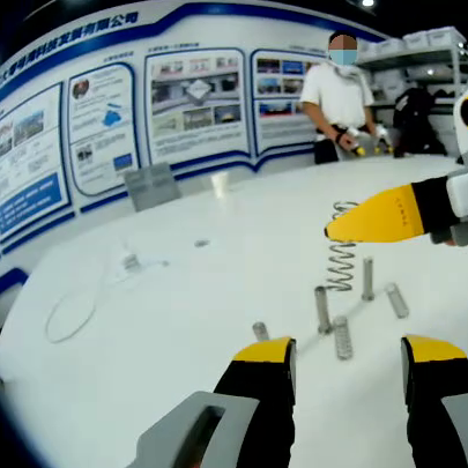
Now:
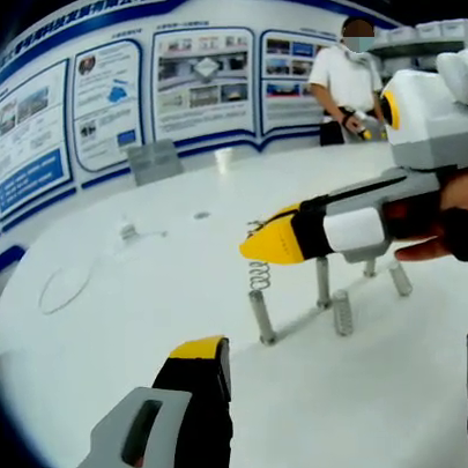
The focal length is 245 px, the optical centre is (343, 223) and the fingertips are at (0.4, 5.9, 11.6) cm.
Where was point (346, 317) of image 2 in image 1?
[346, 341]
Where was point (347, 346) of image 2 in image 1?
[348, 369]
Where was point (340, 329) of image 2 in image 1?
[340, 354]
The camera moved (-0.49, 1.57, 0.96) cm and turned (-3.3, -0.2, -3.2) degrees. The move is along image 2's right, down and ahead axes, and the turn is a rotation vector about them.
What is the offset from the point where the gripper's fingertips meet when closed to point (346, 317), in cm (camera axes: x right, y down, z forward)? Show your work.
In image 1: (346, 341)
Lens distortion: too large to triangulate
Depth ≈ 22.5 cm
Right of the camera ≈ 0.3 cm
Down from the camera ≈ 9.1 cm
From the fingertips = (right, down, depth) - fingertips = (0.3, 9.1, 22.5) - (0.4, 5.9, 11.6) = (-0.1, 3.2, 10.9) cm
Between the fingers? no
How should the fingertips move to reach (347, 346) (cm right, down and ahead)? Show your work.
In image 1: (348, 369)
Lens distortion: too large to triangulate
Depth ≈ 19.7 cm
Right of the camera ≈ 0.3 cm
Down from the camera ≈ 10.8 cm
From the fingertips = (right, down, depth) - fingertips = (0.3, 10.8, 19.7) - (0.4, 5.9, 11.6) = (-0.1, 4.9, 8.1) cm
Between the fingers? no
